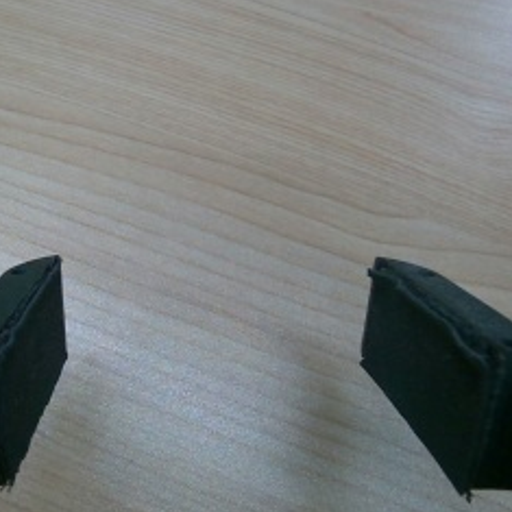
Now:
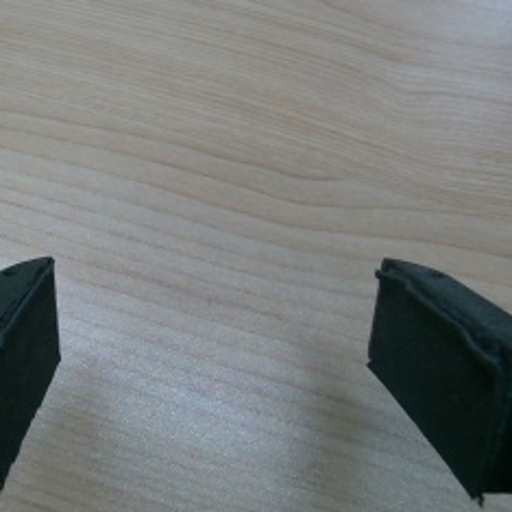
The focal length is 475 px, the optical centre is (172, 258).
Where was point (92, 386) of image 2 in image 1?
[161, 421]
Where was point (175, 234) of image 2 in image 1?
[245, 265]
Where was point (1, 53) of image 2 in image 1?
[66, 63]
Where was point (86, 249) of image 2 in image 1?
[154, 275]
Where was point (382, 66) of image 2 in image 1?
[456, 99]
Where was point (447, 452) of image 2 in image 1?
on the gripper
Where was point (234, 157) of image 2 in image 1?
[305, 188]
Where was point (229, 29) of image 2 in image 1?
[299, 51]
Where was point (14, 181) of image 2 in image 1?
[80, 199]
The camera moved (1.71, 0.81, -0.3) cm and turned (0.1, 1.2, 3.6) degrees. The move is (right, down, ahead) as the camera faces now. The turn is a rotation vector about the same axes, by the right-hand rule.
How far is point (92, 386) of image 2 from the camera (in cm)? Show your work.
Match in image 1: (161, 421)
Lens distortion: small
Corrected for the turn = (161, 421) rotated by (-0.1, -1.2, -3.6) degrees = (161, 423)
Parallax in x = 161 - 92 = 69 px
Pixels from centre = 161 - 172 = -11 px
Depth = (focal length * move right - pixels from centre * move ahead) / parallax = (475 * 1.71 - (-11) * (-0.3)) / 69 = (812.25 - 3.3) / 69 = 808.95 / 69 = 11.7 cm
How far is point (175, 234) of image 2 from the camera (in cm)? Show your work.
Match in image 1: (245, 265)
Lens distortion: small
Corrected for the turn = (245, 265) rotated by (-0.1, -1.2, -3.6) degrees = (235, 262)
Parallax in x = 235 - 175 = 60 px
Pixels from centre = 235 - 172 = 63 px
Depth = (focal length * move right - pixels from centre * move ahead) / parallax = (475 * 1.71 - 63 * (-0.3)) / 60 = (812.25 - (-18.9)) / 60 = 831.15 / 60 = 13.9 cm
